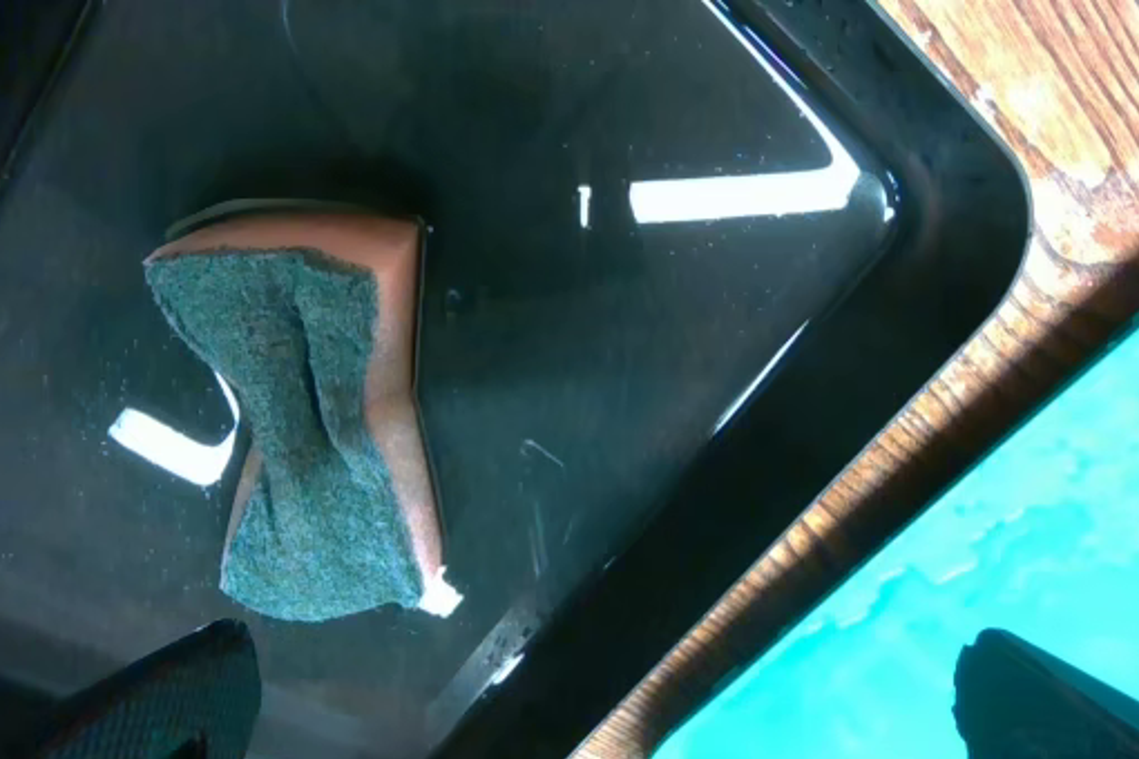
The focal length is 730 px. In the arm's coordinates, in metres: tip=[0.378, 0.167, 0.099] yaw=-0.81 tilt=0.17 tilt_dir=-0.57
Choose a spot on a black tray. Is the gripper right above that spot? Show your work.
Black tray: at (630, 335)
Where the gripper would land: (543, 373)
Gap right in the image ≈ 0.022 m
Gap up in the image ≈ 0.009 m
Image right, in the arm's axes = (cos(yaw), sin(yaw)) = (cos(-0.81), sin(-0.81)) = (0.689, -0.724)
Image up, in the arm's axes = (-sin(yaw), cos(yaw)) = (0.724, 0.689)
Move = gap right * image right + gap up * image up = 0.022 * (0.689, -0.724) + 0.009 * (0.724, 0.689) = (0.022, -0.010) m
Goal = tip + move = (0.378, 0.167) + (0.022, -0.010) = (0.400, 0.157) m
Distance to move = sqrt(0.022^2 + (-0.010)^2) = 0.024 m
Lined up (within 0.02 m)? 0.024 >= 0.02, so no
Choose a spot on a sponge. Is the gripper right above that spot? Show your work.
Sponge: at (318, 436)
Where the gripper would land: (543, 373)
Gap right in the image ≈ -0.052 m
Gap up in the image ≈ -0.003 m
Image right, in the arm's axes = (cos(yaw), sin(yaw)) = (cos(-0.81), sin(-0.81)) = (0.689, -0.724)
Image up, in the arm's axes = (-sin(yaw), cos(yaw)) = (0.724, 0.689)
Move = gap right * image right + gap up * image up = -0.052 * (0.689, -0.724) + (-0.003) * (0.724, 0.689) = (-0.038, 0.036) m
Goal = tip + move = (0.378, 0.167) + (-0.038, 0.036) = (0.340, 0.203) m
Distance to move = sqrt((-0.038)^2 + 0.036^2) = 0.052 m
Lined up (within 0.02 m)? 0.052 >= 0.02, so no
